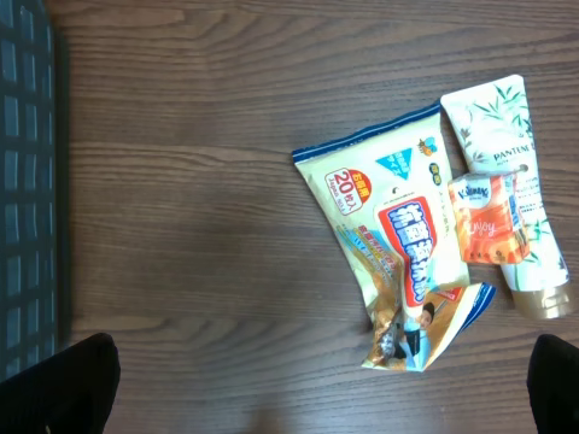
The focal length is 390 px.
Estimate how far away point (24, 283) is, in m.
0.28
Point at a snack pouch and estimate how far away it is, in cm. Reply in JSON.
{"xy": [378, 172], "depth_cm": 32.5}
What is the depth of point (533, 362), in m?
0.09
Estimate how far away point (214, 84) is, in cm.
35.6
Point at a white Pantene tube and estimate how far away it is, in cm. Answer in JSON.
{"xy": [487, 109], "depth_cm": 34.4}
